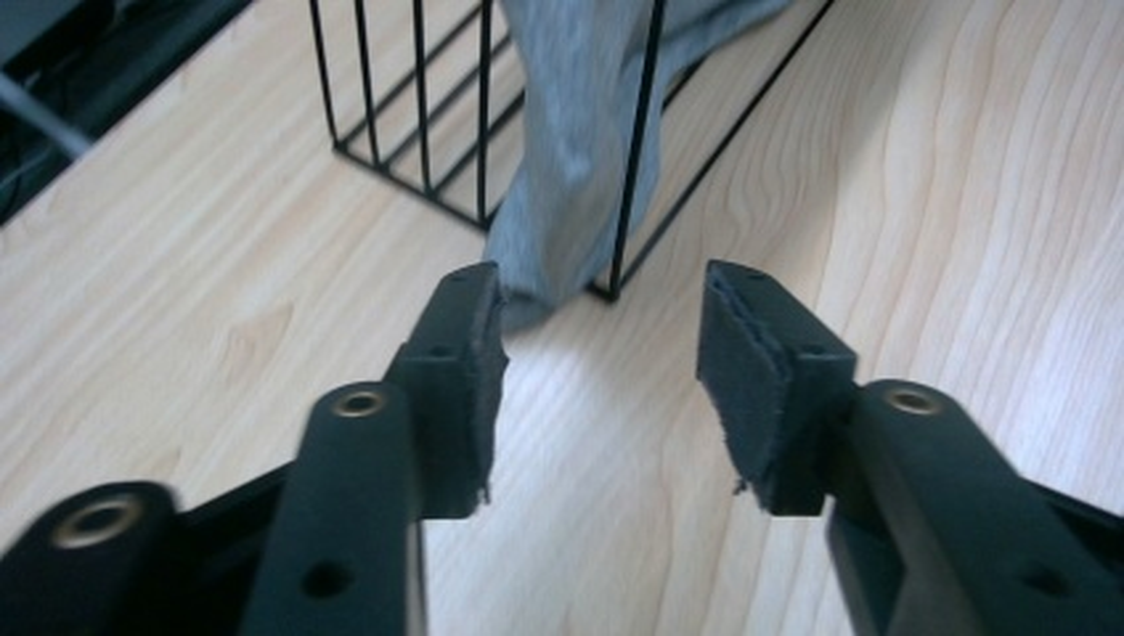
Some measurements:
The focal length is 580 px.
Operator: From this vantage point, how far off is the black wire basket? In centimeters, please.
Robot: 26.9
